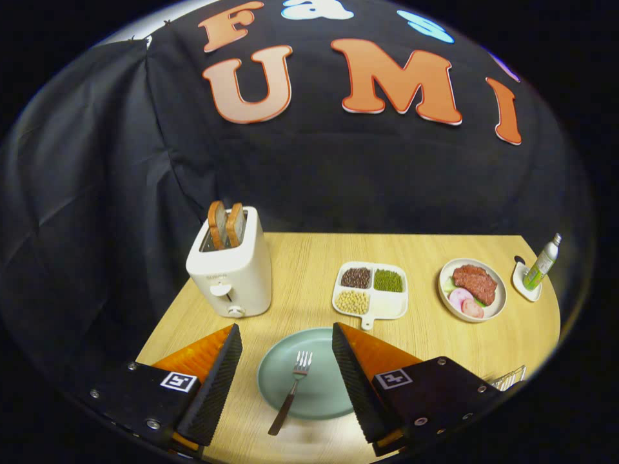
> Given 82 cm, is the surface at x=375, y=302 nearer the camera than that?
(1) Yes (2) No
1
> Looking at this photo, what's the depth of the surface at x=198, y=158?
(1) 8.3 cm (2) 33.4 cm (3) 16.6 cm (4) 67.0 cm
4
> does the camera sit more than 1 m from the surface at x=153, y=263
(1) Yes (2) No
2
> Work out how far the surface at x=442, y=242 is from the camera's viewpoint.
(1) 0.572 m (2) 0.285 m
1
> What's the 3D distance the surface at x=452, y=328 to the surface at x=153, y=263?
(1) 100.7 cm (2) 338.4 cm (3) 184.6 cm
1
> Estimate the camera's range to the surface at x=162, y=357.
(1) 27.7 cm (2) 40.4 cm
1
